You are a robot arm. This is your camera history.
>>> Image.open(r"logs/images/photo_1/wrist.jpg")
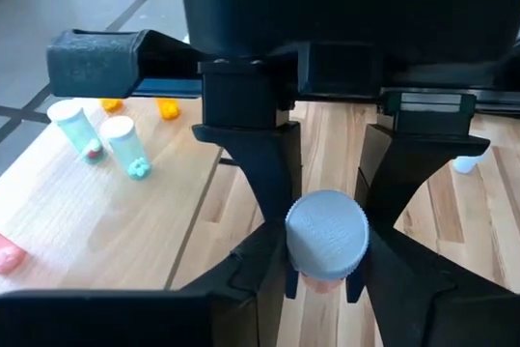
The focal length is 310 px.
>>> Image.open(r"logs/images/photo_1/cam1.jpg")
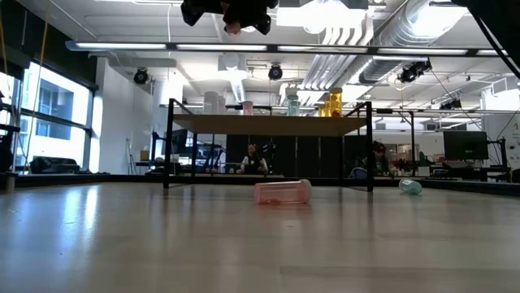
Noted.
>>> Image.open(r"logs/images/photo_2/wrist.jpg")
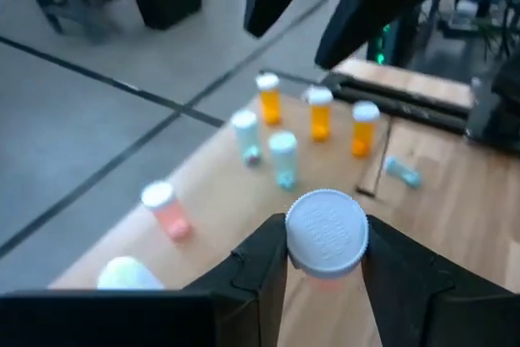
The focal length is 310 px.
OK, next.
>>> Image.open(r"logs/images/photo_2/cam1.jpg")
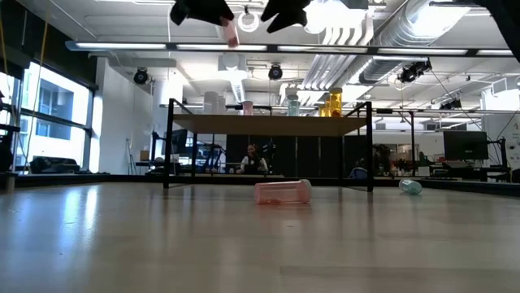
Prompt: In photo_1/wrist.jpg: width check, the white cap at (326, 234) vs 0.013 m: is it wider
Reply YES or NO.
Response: YES

